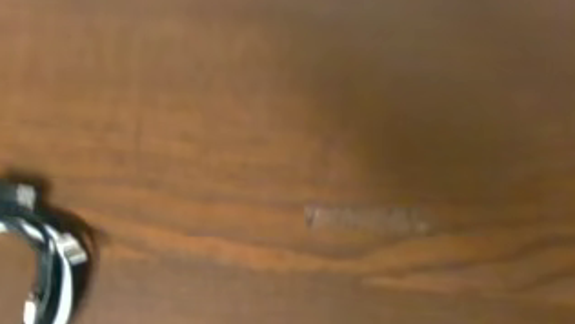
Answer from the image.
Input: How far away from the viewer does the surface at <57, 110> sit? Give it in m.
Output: about 0.436 metres
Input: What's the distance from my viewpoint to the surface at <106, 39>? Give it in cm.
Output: about 45.9 centimetres
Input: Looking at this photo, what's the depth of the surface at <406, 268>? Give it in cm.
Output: about 41.5 centimetres
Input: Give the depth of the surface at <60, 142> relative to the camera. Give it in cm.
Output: about 42.7 centimetres
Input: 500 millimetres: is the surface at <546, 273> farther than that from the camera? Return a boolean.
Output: false
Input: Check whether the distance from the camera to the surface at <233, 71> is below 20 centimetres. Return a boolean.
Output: false
